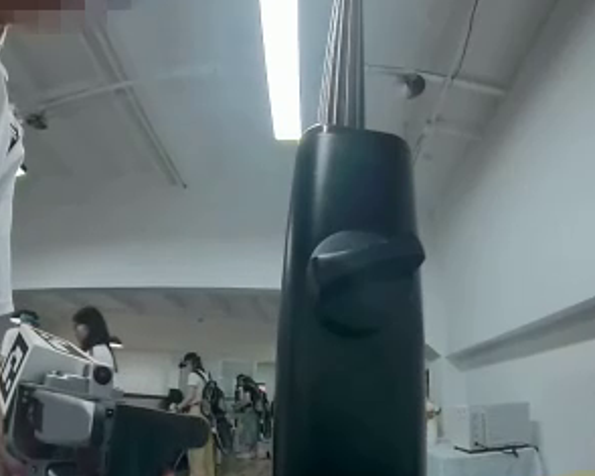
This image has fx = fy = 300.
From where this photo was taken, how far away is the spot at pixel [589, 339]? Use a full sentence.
The camera sees the spot at pixel [589, 339] at a depth of 106.6 centimeters.
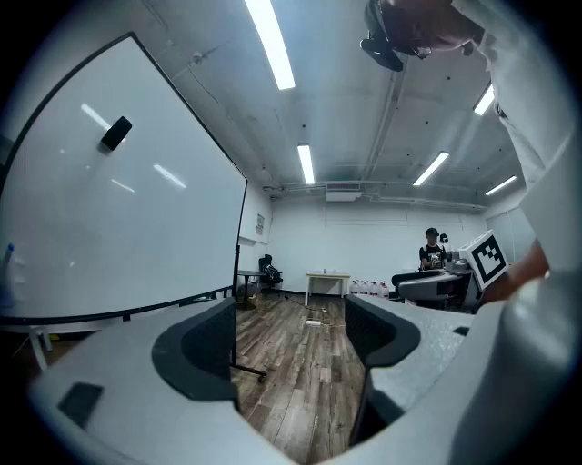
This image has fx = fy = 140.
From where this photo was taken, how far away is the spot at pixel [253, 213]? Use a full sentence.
The camera sees the spot at pixel [253, 213] at a depth of 362.8 centimeters.
